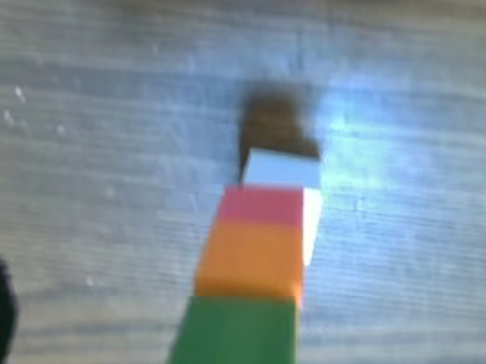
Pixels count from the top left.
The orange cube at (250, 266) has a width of 0.026 m.
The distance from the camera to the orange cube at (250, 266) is 0.146 m.
